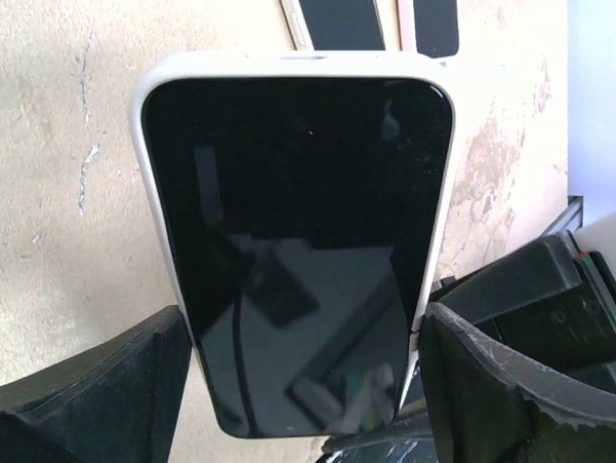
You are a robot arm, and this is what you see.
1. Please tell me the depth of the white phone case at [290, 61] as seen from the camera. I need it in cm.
Roughly 9.0 cm from the viewpoint.
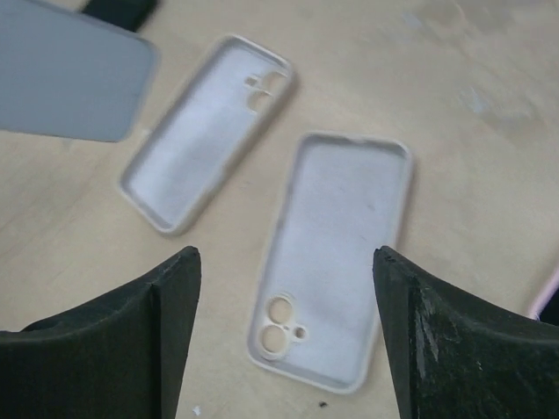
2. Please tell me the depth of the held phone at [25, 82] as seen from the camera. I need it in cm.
Roughly 19.8 cm from the viewpoint.
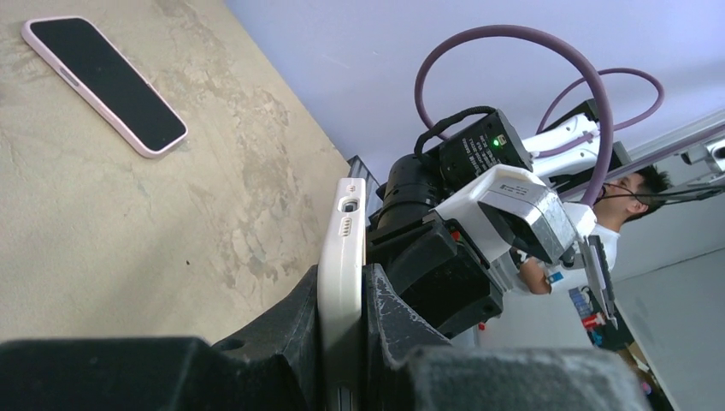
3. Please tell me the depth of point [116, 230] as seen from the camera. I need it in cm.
Roughly 32.0 cm from the viewpoint.
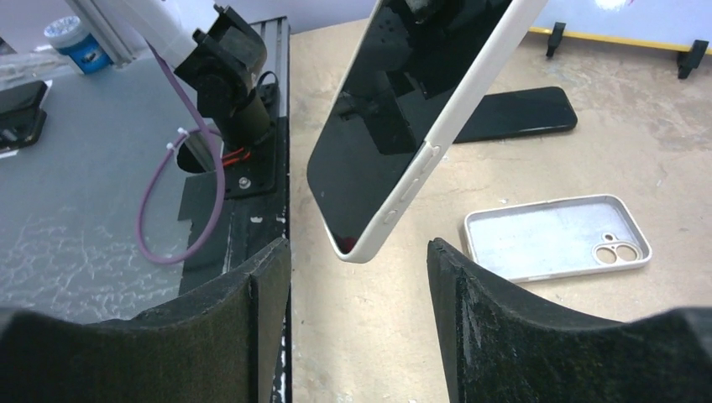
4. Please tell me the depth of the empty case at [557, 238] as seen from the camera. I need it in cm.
Roughly 33.7 cm from the viewpoint.
